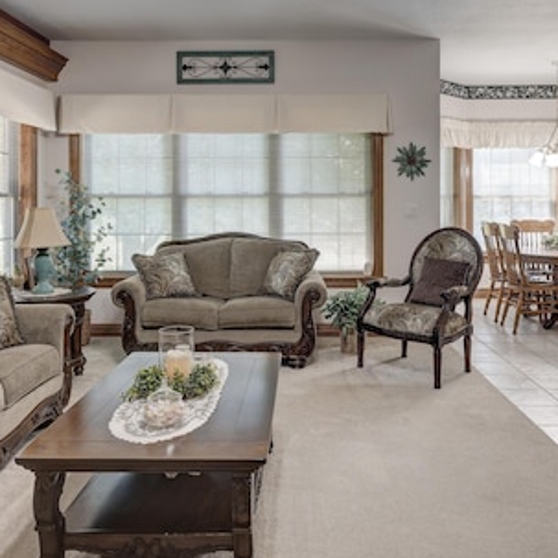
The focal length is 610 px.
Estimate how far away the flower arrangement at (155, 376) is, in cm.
241.2
